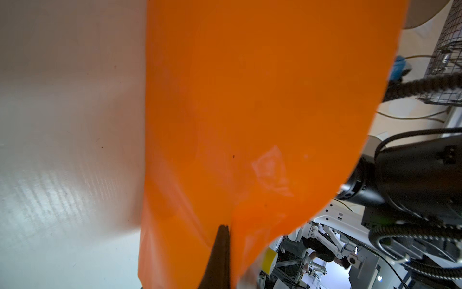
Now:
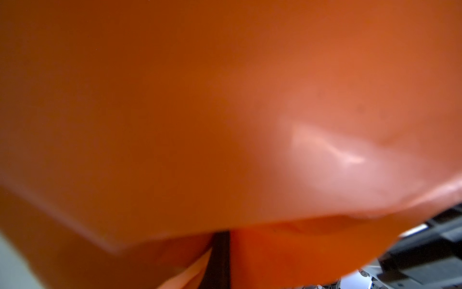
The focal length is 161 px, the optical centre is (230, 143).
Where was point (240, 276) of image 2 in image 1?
on the gripper
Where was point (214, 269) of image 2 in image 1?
on the gripper
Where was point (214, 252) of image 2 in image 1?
on the gripper
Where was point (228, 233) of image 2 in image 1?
on the gripper
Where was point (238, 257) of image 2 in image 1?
on the gripper
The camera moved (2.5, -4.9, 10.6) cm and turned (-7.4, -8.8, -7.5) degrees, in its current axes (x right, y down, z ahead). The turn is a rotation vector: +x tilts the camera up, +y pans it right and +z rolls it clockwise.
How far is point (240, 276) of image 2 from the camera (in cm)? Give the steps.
Same point in image 1: it moves with the camera, so can't triangulate
Estimated depth ≈ 6.0 cm
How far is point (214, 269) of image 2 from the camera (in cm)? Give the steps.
Same point in image 1: it moves with the camera, so can't triangulate
Estimated depth ≈ 6.3 cm
